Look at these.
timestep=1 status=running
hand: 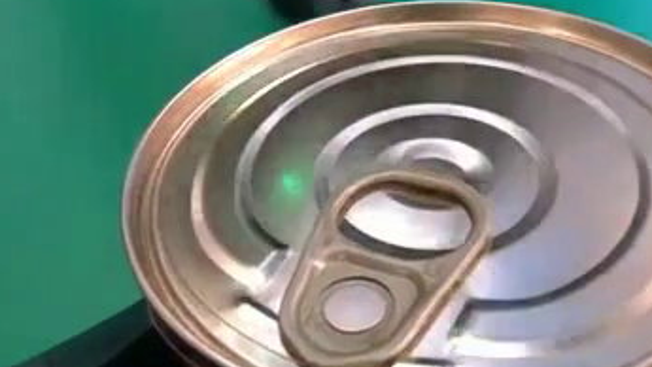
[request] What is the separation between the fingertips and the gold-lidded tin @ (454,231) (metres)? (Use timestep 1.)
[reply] 0.030
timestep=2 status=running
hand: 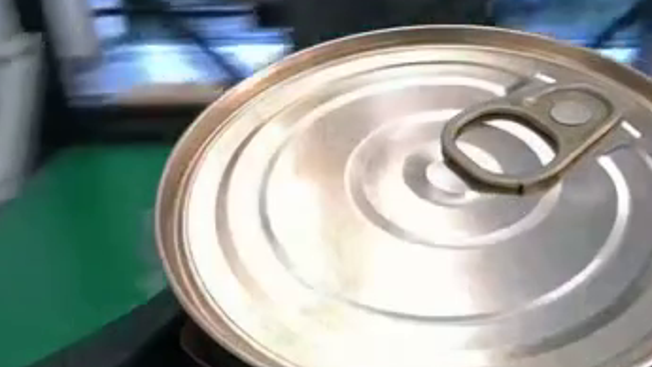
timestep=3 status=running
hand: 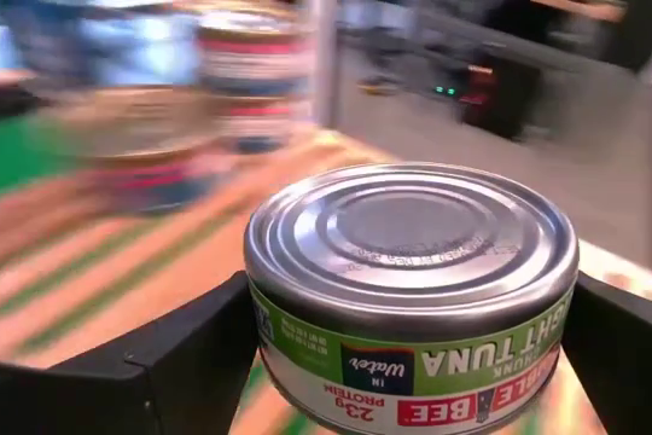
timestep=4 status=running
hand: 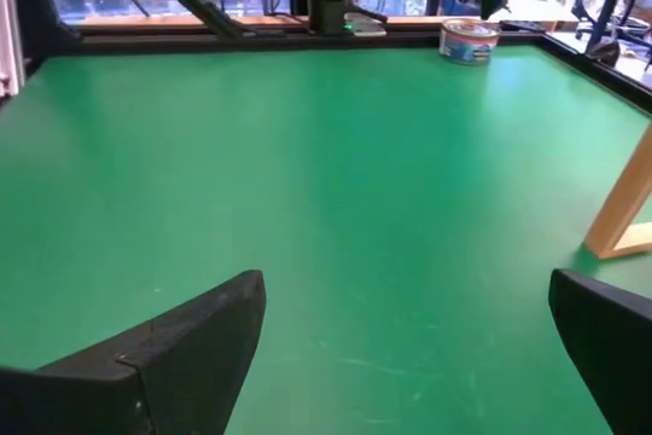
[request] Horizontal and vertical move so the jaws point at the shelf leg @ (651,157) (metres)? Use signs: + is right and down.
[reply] [0.163, -0.007]
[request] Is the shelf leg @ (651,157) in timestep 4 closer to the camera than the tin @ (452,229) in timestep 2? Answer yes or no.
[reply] no
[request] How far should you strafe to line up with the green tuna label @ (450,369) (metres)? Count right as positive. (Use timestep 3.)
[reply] 0.004
